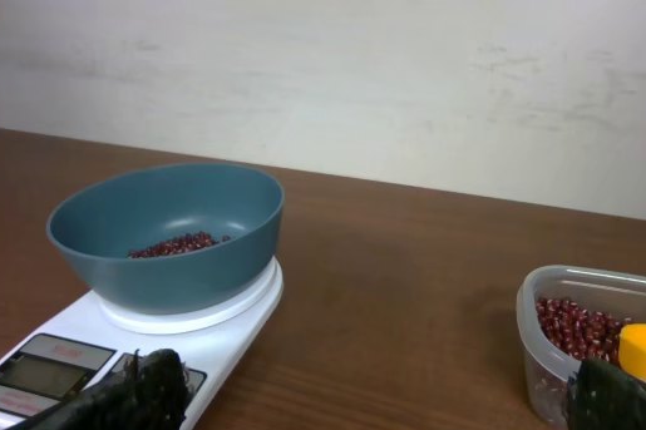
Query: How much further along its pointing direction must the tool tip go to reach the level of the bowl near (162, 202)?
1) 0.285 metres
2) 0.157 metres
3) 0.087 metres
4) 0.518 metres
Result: 1
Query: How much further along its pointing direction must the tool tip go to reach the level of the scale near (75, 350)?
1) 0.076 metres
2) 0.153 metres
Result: 2
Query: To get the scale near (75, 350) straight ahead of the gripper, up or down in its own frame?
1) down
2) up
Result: 1
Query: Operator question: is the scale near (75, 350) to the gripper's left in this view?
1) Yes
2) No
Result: 1
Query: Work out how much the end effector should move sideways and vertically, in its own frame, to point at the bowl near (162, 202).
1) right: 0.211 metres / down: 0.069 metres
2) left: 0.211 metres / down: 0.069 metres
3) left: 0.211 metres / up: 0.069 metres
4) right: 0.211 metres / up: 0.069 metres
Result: 2
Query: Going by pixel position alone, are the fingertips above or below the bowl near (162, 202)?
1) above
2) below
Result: 2
